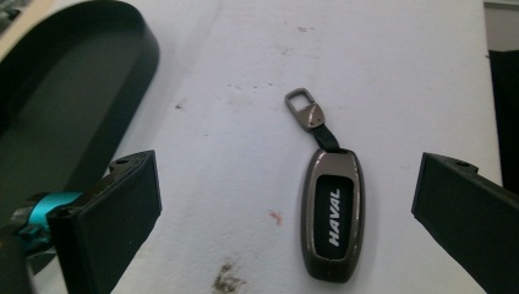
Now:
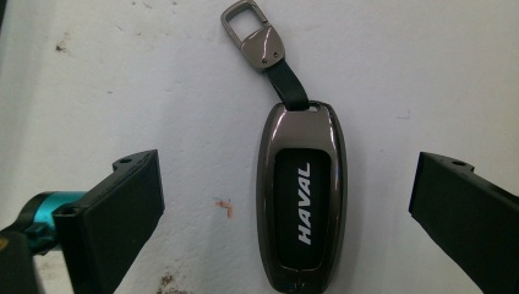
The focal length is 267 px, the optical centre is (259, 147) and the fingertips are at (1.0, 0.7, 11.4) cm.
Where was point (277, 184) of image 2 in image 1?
[316, 198]
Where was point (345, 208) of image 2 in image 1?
[364, 221]
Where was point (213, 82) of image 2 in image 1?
[275, 134]
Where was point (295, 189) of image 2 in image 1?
[328, 205]
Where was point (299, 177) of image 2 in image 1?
[331, 197]
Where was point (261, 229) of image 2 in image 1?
[302, 233]
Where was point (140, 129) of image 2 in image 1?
[222, 159]
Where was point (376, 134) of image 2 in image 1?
[386, 176]
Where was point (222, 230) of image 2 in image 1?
[272, 234]
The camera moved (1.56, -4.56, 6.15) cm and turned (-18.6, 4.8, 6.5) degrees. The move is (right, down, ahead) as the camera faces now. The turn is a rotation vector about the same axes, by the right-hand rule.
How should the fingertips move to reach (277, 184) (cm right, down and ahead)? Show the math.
Match in image 1: (316, 198)
Lens distortion: small
With the camera's turn undone = (316, 198) rotated by (18.6, -4.8, -6.5) degrees = (293, 105)
Disparity in y = 105 - 184 = -79 px
Pixels from centre = 105 - 147 = -42 px
Depth = (focal length * move down - pixels from centre * move ahead) / disparity = (267 * (-4.56) - (-42) * 6.15) / (-79) = (-1217.52 - (-258.3)) / (-79) = -959.22 / (-79) = 12.1 cm
Right of the camera = (x - centre x) * depth / focal length = (277 - 259) * 12.1 / 267 = 0.8 cm
Down from the camera = (y - centre y) * depth / focal length = (184 - 147) * 12.1 / 267 = 1.7 cm
Offset = (right, down, depth) - fingertips = (0.8, 1.7, 12.1) - (1.0, 0.7, 11.4) = (-0.2, 1.0, 0.7) cm
Between the fingers? maybe
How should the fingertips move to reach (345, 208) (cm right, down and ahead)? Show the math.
Match in image 1: (364, 221)
Lens distortion: small
With the camera's turn undone = (364, 221) rotated by (18.6, -4.8, -6.5) degrees = (339, 121)
Disparity in y = 121 - 208 = -87 px
Pixels from centre = 121 - 147 = -26 px
Depth = (focal length * move down - pixels from centre * move ahead) / disparity = (267 * (-4.56) - (-26) * 6.15) / (-87) = (-1217.52 - (-159.9)) / (-87) = -1057.62 / (-87) = 12.2 cm
Right of the camera = (x - centre x) * depth / focal length = (345 - 259) * 12.2 / 267 = 3.9 cm
Down from the camera = (y - centre y) * depth / focal length = (208 - 147) * 12.2 / 267 = 2.8 cm
Offset = (right, down, depth) - fingertips = (3.9, 2.8, 12.2) - (1.0, 0.7, 11.4) = (2.9, 2.1, 0.8) cm
Between the fingers? no
